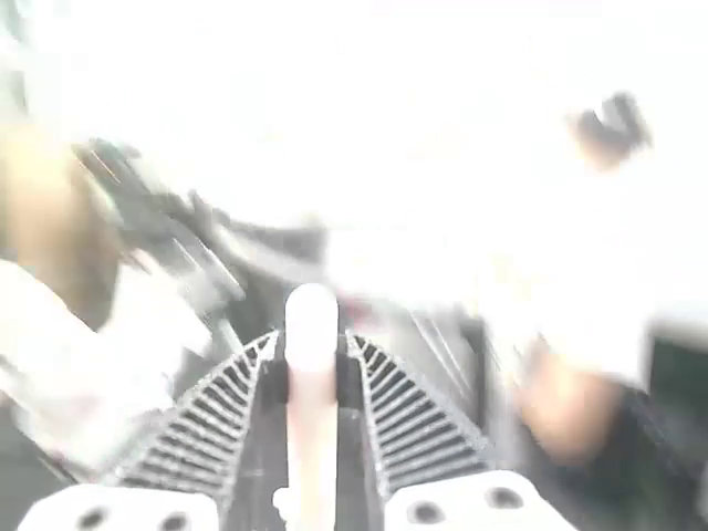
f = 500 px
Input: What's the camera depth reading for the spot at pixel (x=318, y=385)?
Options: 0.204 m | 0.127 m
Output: 0.127 m
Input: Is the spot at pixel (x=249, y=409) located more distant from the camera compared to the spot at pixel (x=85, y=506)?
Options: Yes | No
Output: Yes
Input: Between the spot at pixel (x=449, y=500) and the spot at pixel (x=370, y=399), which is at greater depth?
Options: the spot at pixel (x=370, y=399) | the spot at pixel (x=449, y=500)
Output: the spot at pixel (x=370, y=399)
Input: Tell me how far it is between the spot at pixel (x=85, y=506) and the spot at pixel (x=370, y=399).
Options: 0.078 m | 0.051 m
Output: 0.051 m
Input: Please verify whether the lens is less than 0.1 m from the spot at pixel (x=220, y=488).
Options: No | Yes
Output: Yes
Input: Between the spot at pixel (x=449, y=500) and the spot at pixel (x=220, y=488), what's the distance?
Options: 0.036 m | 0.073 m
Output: 0.036 m
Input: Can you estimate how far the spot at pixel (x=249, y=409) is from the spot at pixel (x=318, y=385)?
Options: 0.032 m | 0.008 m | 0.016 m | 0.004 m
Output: 0.032 m
